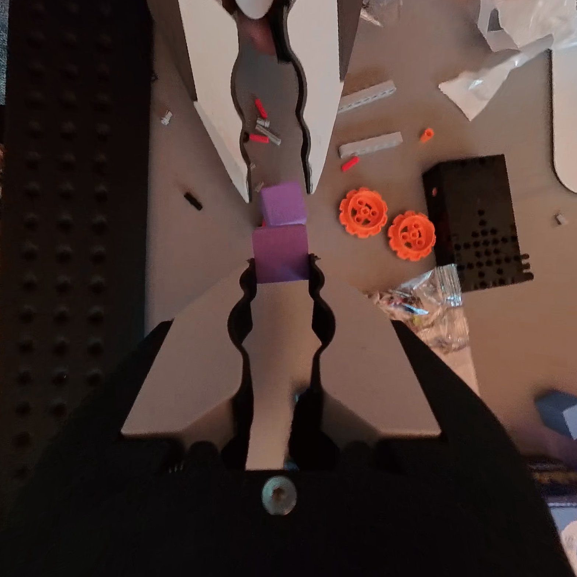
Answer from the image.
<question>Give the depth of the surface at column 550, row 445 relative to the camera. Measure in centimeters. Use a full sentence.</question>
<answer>The z-distance from the camera to the surface at column 550, row 445 is 26.7 centimetres.</answer>
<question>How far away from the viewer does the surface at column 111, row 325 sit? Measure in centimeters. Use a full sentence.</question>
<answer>The surface at column 111, row 325 sits 20.8 centimetres from the camera.</answer>
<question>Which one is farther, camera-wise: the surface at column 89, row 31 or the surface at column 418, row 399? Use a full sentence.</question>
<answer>As for the surface at column 89, row 31 and the surface at column 418, row 399, the farther away is the surface at column 89, row 31.</answer>
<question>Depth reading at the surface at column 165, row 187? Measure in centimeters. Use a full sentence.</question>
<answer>The surface at column 165, row 187 is at a depth of 23.6 centimetres.</answer>
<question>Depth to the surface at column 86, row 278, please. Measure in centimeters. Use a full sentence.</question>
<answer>Judging by eye, the surface at column 86, row 278 is 20.7 centimetres from the camera.</answer>
